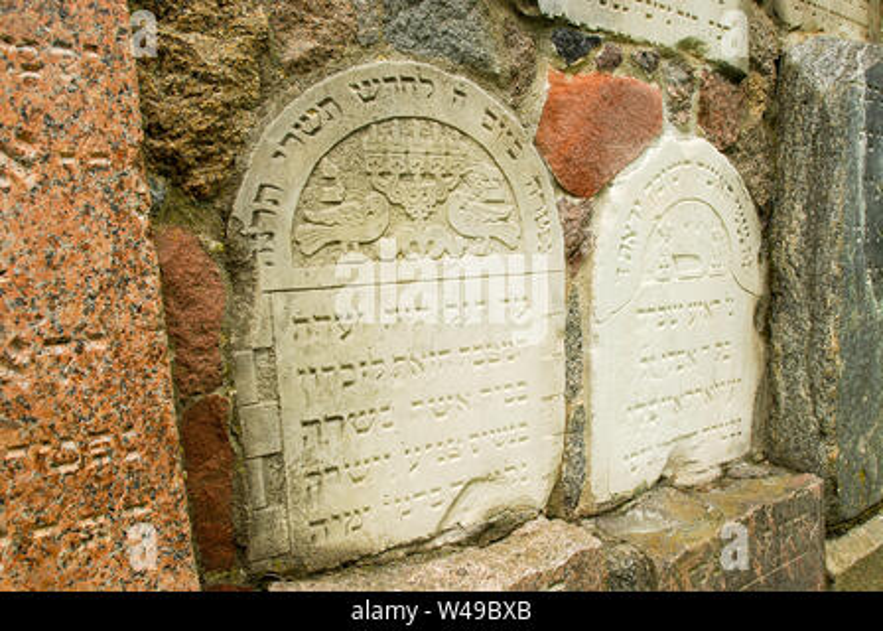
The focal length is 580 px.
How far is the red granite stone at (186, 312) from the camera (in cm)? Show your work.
Edges: (182, 228), (206, 393)
Physical span ≈ 30.9 cm
Span in pixels = √((206 - 182)² + (393 - 228)²) = 167 px
Distance = focal length · physical span / span in pixels = 580 · 30.9 / 167 = 107.3 cm
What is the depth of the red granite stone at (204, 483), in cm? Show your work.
Edges: (201, 397), (222, 571)
Physical span ≈ 33.7 cm
Span in pixels = √((222 - 201)² + (571 - 397)²) = 175 px
Distance = focal length · physical span / span in pixels = 580 · 33.7 / 175 = 111.7 cm
